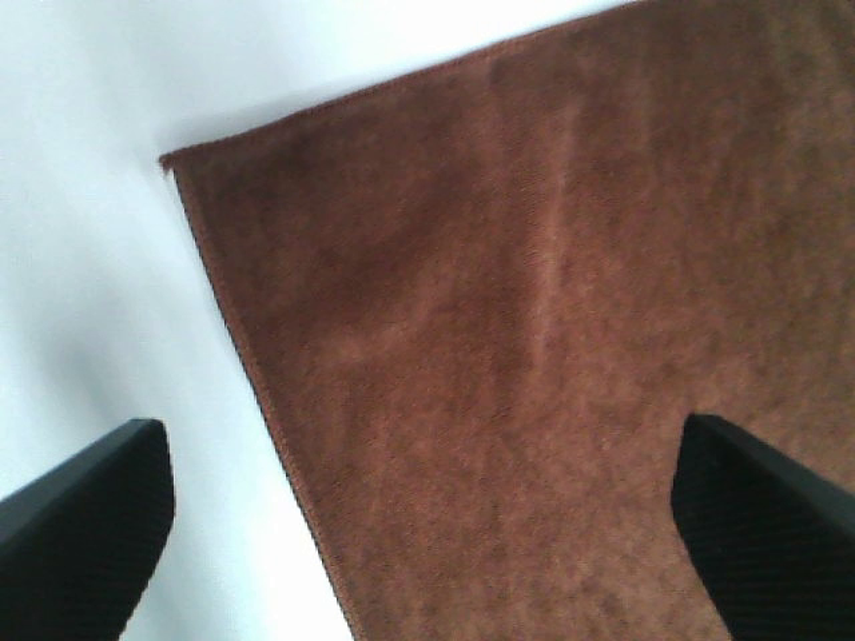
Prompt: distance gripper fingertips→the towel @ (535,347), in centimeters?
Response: 14.6 centimetres

